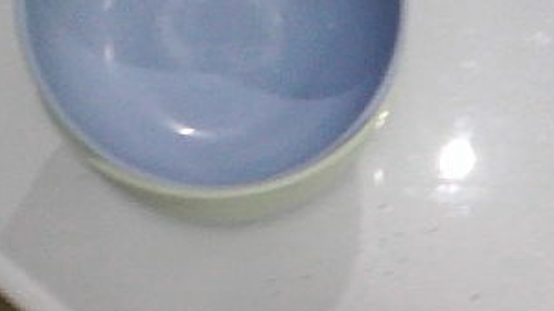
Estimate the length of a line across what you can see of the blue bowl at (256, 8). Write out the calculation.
Physical size ≈ 13.2 cm
Endpoints: (19, 8), (400, 8)
Size in the image = 400 - 19 = 381 px
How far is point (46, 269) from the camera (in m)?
0.352
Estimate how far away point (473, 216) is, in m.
0.365
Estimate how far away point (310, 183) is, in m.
0.311
